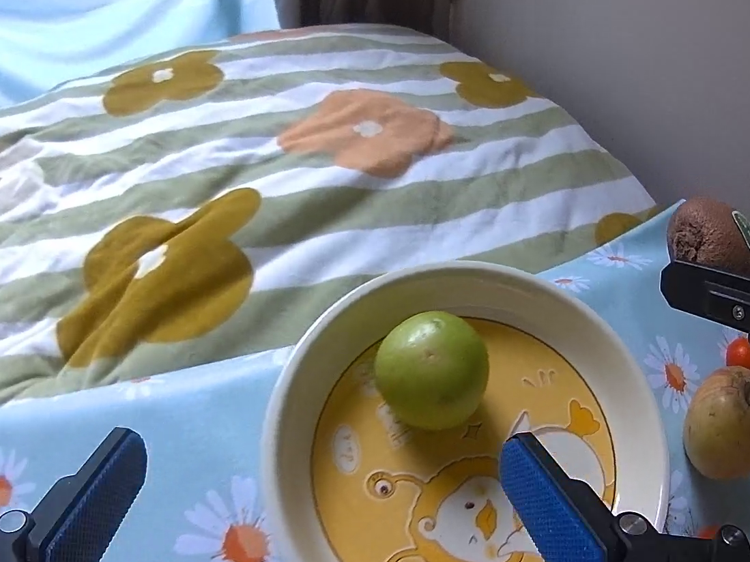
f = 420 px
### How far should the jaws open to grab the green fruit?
For the green fruit, the width is 5 cm.

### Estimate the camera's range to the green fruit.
In camera coordinates, the green fruit has a depth of 16 cm.

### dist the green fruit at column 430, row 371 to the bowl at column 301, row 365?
A string stretched from the green fruit to the bowl would measure 5 cm.

